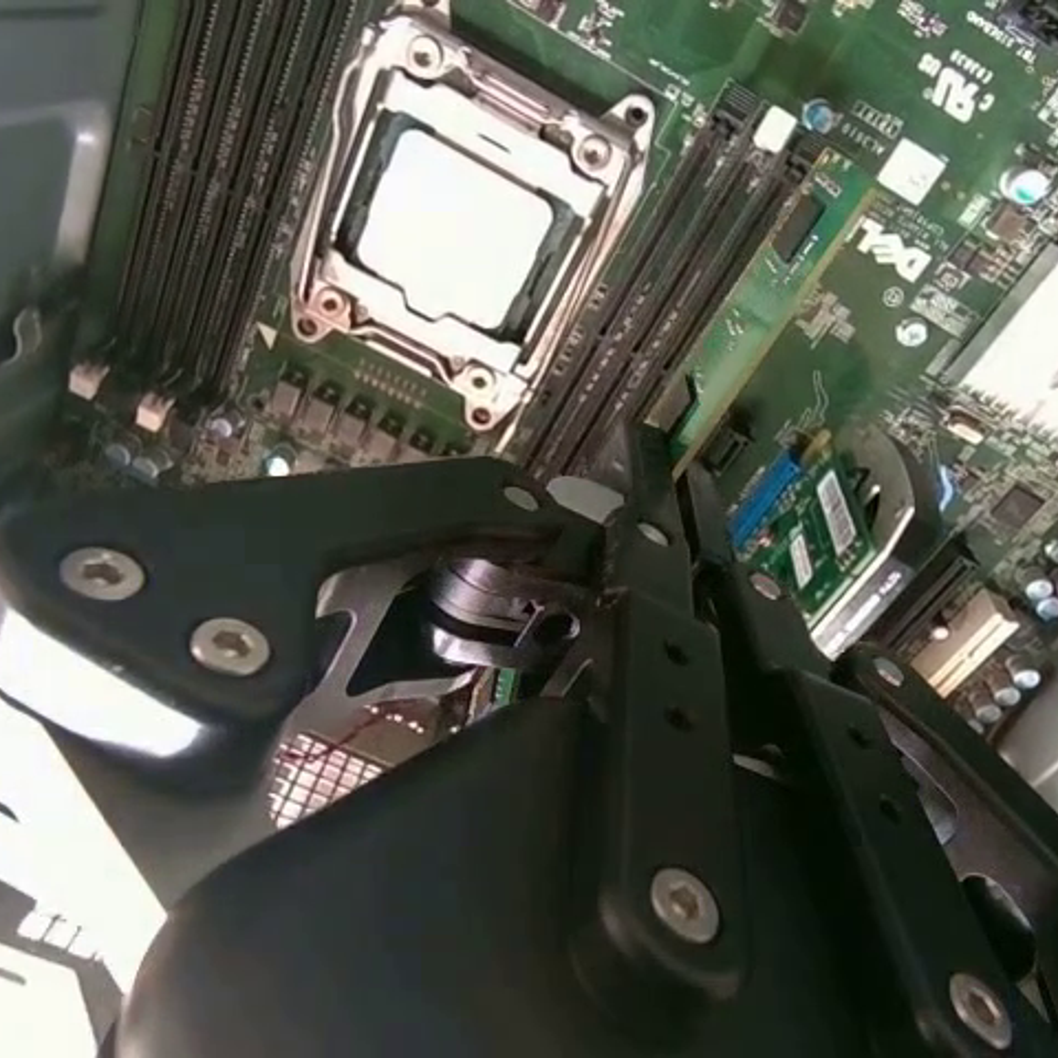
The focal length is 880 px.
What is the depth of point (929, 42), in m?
0.20
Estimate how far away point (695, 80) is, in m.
0.21
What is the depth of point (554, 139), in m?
0.22
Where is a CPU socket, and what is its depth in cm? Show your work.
Pixel: (472, 203)
Opposite edges: (390, 357), (520, 76)
Size in the image = sqrt((520 - 390)^2 + (357 - 76)^2) = 310 px
Real size ≈ 8.2 cm
Distance = focal length * real size / size in the image = 880 * 8.2 / 310 = 23.3 cm
